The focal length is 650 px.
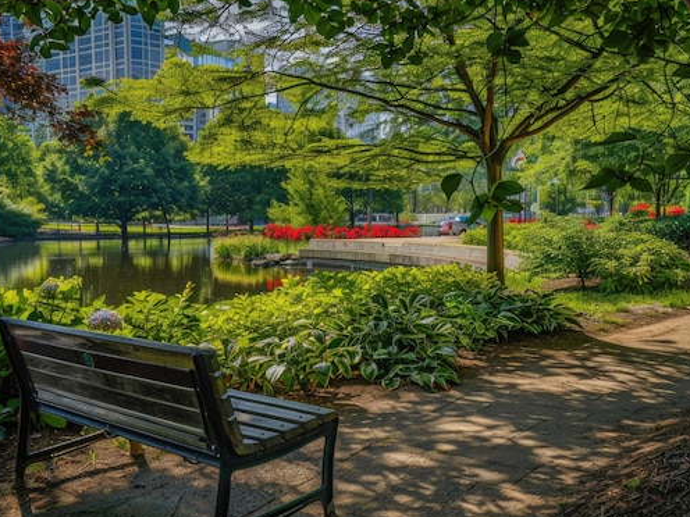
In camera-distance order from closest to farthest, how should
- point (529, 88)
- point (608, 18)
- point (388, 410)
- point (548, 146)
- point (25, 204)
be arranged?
1. point (608, 18)
2. point (388, 410)
3. point (529, 88)
4. point (548, 146)
5. point (25, 204)

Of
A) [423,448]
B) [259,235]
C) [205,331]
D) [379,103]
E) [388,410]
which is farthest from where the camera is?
[259,235]

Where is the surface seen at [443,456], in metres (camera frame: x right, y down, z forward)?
(0.49, 0.99, 3.27)

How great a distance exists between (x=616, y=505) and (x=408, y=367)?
2656 millimetres

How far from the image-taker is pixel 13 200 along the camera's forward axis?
45.9 meters

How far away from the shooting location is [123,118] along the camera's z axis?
3879 centimetres

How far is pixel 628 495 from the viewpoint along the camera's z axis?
230 cm

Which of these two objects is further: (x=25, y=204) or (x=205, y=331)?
(x=25, y=204)

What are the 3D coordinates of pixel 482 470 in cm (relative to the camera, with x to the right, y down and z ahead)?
(64, 100, 309)

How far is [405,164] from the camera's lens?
8.84m

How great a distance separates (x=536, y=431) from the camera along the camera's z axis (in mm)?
3700

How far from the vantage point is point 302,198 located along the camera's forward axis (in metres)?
27.9

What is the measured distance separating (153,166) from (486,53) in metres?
37.0

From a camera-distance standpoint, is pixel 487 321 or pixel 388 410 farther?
pixel 487 321

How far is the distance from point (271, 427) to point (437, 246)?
16.7m

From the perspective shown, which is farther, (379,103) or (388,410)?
(379,103)

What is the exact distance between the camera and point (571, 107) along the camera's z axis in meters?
7.55

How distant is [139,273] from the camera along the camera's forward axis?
54.4 ft

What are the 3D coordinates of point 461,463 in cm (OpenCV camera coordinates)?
(56, 100, 318)

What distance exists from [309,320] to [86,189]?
3824cm

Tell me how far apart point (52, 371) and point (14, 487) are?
62cm

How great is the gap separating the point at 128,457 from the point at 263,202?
40.0 meters

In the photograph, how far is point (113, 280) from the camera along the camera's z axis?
15.0 m
